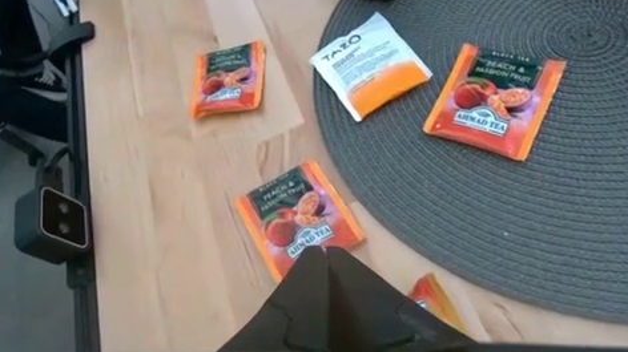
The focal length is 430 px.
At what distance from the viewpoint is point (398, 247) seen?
268mm

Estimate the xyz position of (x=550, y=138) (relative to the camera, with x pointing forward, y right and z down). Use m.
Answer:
(0.276, 0.145, -0.023)

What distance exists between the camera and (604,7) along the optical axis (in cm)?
31.0

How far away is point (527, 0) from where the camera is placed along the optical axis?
0.33 metres

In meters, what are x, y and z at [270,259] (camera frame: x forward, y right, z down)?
(0.283, -0.029, 0.055)

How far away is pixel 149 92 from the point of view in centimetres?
39.9

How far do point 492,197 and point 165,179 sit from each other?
0.24 m

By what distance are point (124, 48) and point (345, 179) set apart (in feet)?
0.97

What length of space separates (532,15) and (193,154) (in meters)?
0.27

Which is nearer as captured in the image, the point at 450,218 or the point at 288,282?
the point at 288,282

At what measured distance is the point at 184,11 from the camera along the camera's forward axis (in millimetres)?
442

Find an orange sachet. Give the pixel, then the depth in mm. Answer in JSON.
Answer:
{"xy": [298, 217], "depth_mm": 292}

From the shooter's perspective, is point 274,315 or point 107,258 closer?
point 274,315

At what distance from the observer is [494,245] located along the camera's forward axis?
0.830 ft

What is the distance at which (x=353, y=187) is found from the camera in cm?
29.5

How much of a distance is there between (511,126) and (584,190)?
5.6 centimetres

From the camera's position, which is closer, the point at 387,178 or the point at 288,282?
the point at 288,282

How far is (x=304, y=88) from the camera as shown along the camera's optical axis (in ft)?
1.15
